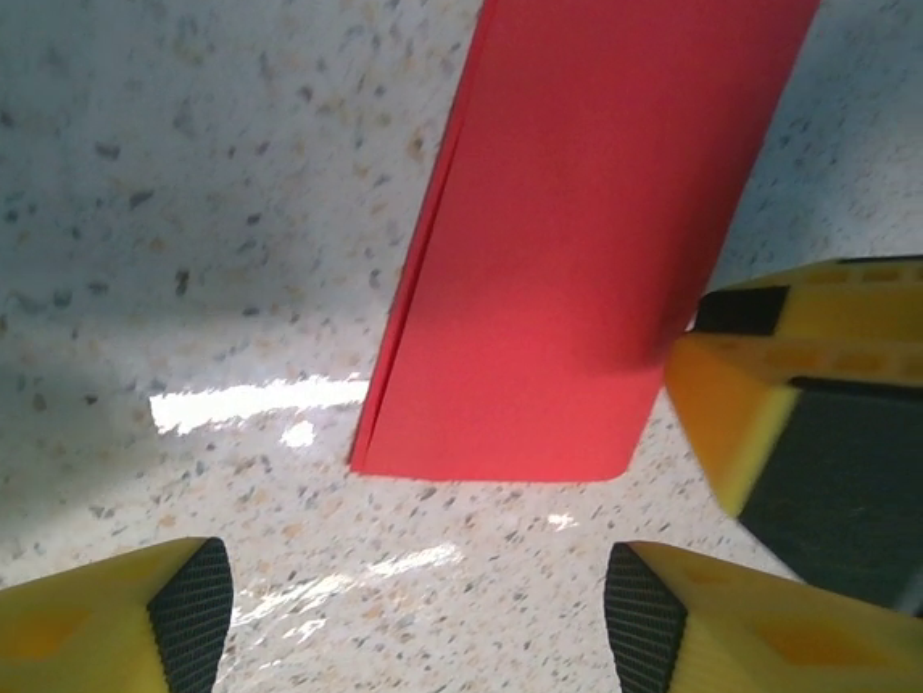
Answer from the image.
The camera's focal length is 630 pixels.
Q1. What does the arm have to do, in the gripper's frame, to bring its fingertips to the red paper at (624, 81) (inches)? Digits only. Positive means right and down and forward.
A1. 1.7, -2.4, 3.1

